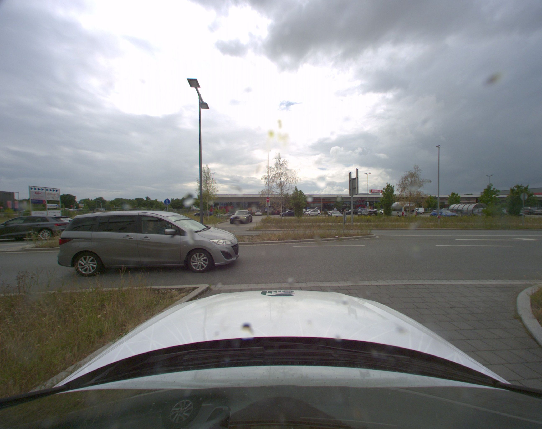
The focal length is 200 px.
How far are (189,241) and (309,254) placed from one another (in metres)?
3.91

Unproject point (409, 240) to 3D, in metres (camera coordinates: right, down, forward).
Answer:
(6.39, 1.28, 9.60)

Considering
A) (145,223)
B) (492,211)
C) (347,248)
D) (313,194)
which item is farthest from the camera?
(313,194)

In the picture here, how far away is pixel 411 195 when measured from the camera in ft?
74.4

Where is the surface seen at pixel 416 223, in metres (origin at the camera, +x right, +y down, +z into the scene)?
(12.54, 0.88, 17.98)

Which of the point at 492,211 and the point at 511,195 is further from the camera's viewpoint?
the point at 511,195

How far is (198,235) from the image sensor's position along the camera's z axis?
5.33 m

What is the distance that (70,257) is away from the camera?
5113 millimetres

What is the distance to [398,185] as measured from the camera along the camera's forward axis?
2396cm

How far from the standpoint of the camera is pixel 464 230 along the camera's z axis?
14445 millimetres

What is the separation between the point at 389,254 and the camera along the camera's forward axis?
689 centimetres

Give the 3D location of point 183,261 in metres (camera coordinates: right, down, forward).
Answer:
(-2.35, 1.22, 5.23)

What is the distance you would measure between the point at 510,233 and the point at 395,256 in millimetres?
11941

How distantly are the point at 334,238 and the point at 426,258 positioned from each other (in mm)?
3957

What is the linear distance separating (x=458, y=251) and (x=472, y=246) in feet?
5.91

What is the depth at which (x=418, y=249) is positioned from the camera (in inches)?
303

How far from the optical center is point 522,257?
655 centimetres

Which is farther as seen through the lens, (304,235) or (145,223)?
(304,235)

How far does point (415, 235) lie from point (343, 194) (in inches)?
2318

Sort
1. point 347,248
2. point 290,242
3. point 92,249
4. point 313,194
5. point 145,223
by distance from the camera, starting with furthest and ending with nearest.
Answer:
point 313,194, point 290,242, point 347,248, point 145,223, point 92,249

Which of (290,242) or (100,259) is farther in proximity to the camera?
(290,242)

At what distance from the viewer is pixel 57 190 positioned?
1619 cm

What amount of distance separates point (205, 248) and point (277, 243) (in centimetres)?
421
